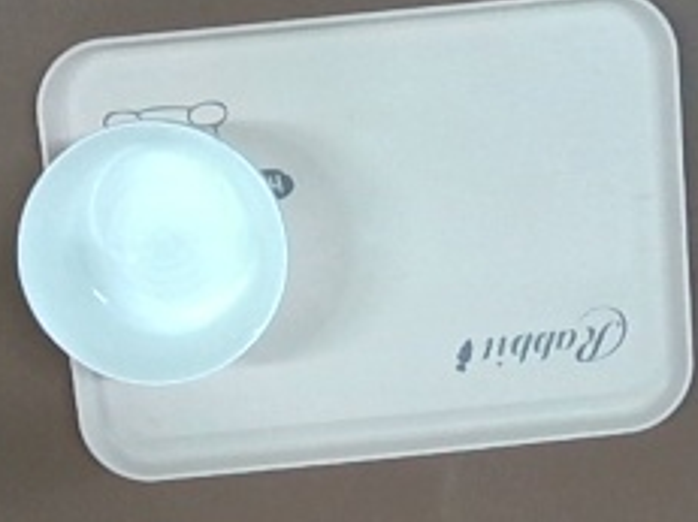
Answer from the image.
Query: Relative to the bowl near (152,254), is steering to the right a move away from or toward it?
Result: Away from.
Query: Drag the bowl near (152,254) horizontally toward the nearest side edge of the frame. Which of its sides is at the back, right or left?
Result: Right.
